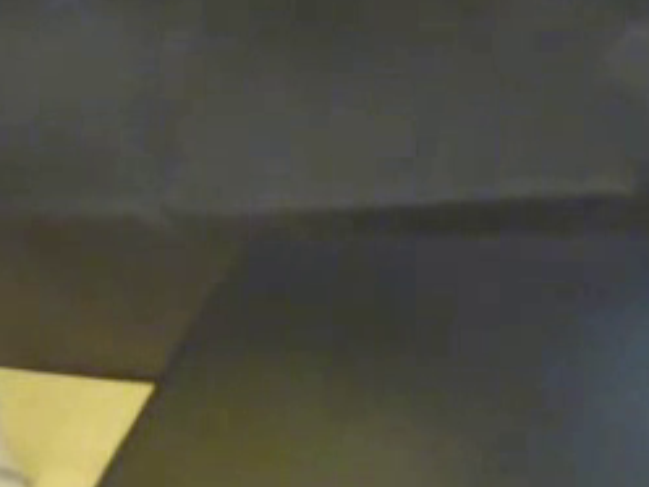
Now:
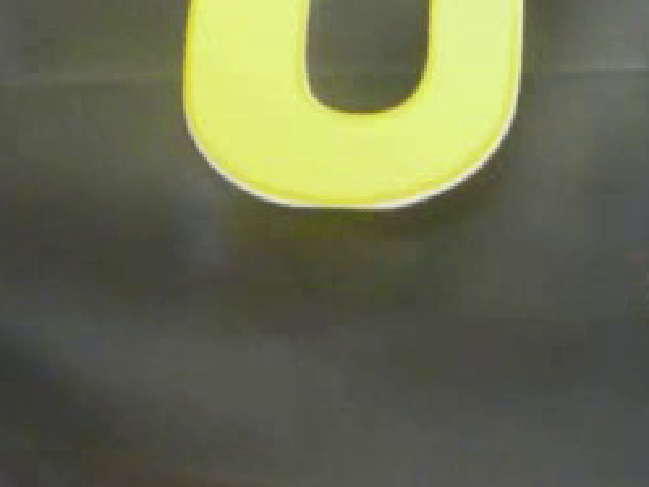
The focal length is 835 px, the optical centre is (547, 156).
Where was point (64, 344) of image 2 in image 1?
out of view
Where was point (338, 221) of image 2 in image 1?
out of view
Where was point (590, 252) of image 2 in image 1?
out of view
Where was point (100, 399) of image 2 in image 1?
out of view
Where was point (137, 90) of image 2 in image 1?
out of view
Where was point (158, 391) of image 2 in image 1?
out of view
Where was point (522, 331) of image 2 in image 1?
out of view
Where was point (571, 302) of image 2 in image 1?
out of view
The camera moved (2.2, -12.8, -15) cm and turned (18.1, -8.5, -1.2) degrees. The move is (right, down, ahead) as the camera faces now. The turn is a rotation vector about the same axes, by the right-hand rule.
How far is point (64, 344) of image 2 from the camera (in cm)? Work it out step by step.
Match in image 1: out of view, so can't triangulate
Depth by eye ~ 68.9 cm
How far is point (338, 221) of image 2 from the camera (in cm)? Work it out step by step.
Match in image 1: out of view, so can't triangulate
Depth by eye ~ 68.3 cm
